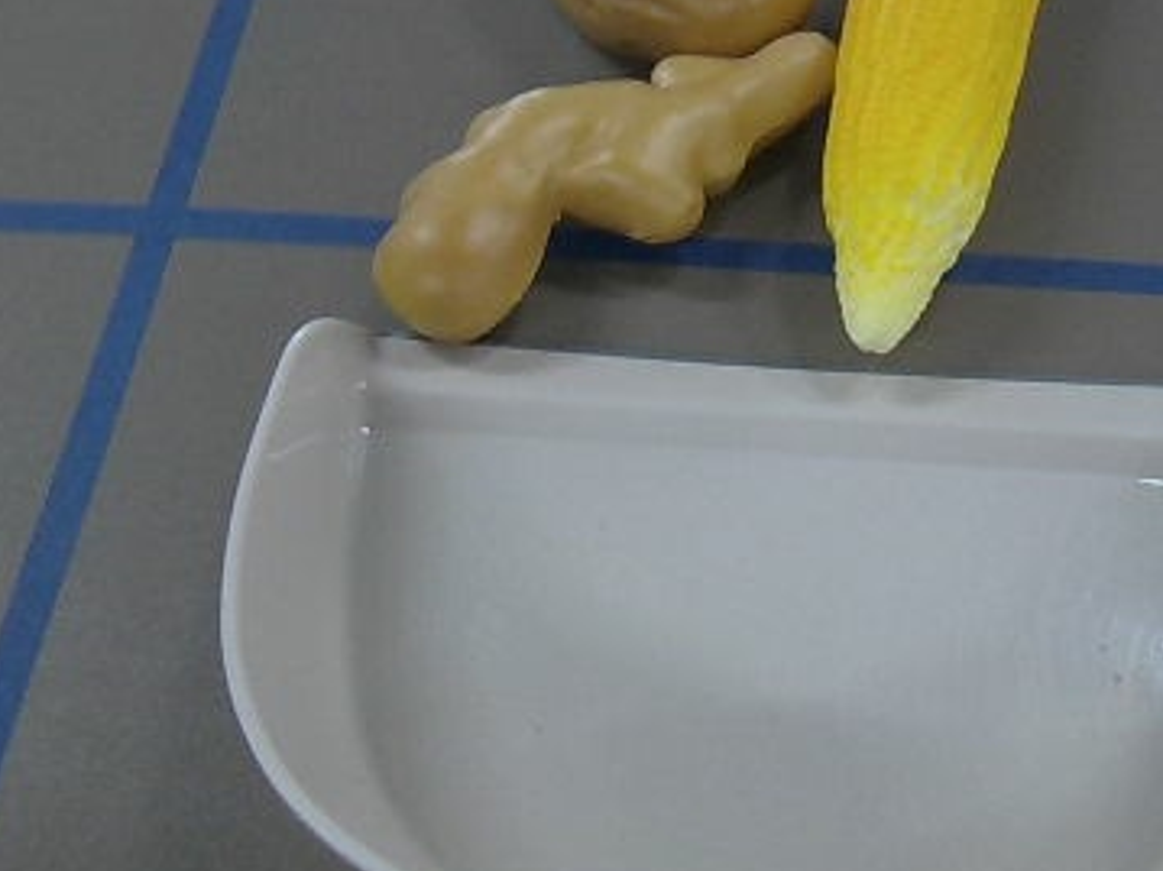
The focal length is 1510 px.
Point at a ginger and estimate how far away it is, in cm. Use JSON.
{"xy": [623, 157], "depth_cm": 36.9}
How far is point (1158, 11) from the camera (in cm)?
43.8
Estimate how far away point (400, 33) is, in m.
0.42
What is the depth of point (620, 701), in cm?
32.5
